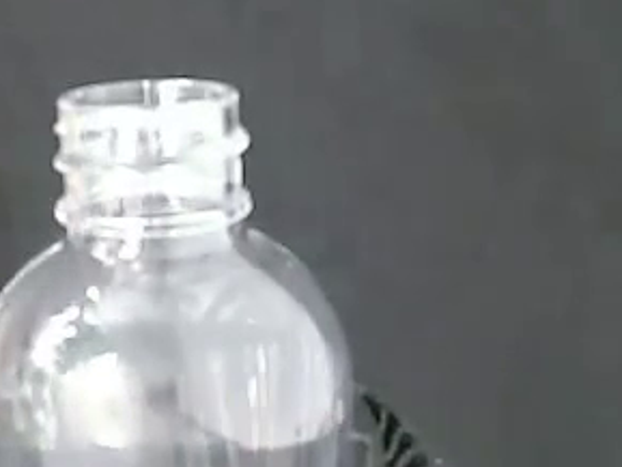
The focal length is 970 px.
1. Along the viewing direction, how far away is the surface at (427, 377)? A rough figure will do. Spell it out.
eleven inches
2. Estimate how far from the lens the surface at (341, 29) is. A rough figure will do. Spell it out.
eleven inches
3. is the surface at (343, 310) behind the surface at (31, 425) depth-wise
yes
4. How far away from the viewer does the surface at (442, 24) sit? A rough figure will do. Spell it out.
eleven inches
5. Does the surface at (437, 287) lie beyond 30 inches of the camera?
no
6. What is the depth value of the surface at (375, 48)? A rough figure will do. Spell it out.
eleven inches
